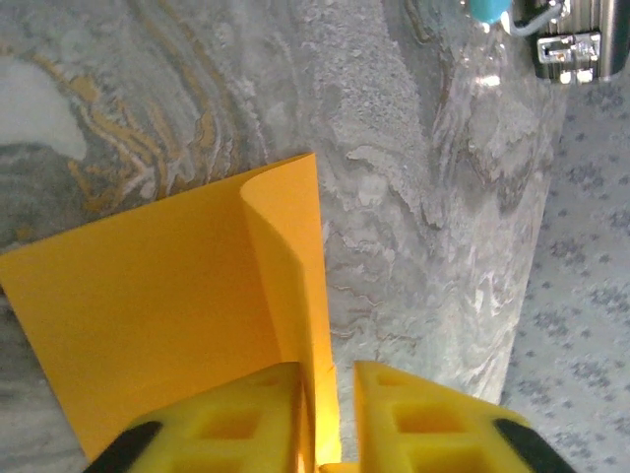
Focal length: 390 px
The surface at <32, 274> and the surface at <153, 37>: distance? It's about 2.4in.
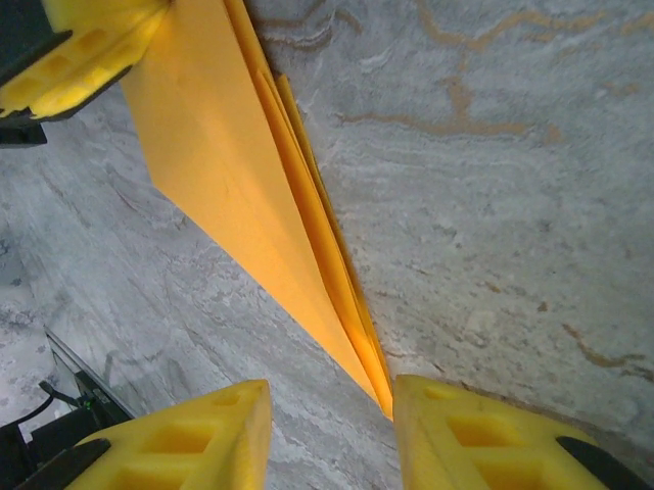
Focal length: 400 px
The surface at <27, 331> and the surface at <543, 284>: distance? It's about 29.9in.
